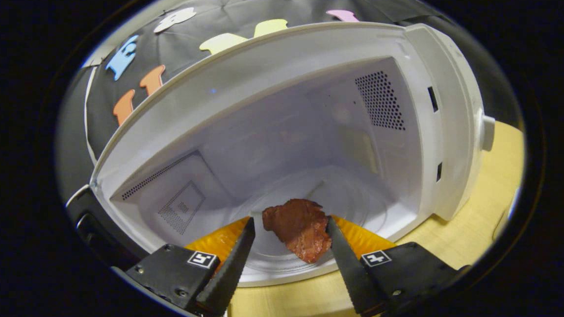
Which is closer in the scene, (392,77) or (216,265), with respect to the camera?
(216,265)

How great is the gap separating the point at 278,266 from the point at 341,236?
0.10 metres

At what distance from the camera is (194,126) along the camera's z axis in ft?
0.18

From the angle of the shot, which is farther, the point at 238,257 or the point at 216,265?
the point at 238,257

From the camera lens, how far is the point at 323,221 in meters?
0.12

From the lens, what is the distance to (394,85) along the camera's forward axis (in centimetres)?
8.0

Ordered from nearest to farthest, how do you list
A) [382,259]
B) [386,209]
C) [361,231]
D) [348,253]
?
[382,259] → [348,253] → [361,231] → [386,209]

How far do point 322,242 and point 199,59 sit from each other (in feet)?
2.08

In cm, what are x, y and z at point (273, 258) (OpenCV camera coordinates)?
(-1.1, 13.5, 15.0)

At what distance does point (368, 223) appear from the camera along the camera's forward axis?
145mm

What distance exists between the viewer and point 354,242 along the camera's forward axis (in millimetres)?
80

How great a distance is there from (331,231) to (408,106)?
12.7 centimetres

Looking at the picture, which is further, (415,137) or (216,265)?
(415,137)

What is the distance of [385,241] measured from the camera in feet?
0.24

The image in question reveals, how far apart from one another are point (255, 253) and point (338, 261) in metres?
0.12

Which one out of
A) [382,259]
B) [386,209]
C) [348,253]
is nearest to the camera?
[382,259]

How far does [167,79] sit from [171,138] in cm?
52.1

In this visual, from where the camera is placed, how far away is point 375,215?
0.15 metres

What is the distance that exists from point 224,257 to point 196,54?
0.65m

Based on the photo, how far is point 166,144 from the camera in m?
0.06

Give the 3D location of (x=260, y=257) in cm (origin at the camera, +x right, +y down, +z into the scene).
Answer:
(-2.7, 13.8, 15.5)

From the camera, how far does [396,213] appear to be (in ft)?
0.43

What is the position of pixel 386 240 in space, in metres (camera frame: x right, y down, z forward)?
(0.070, 0.063, 0.073)
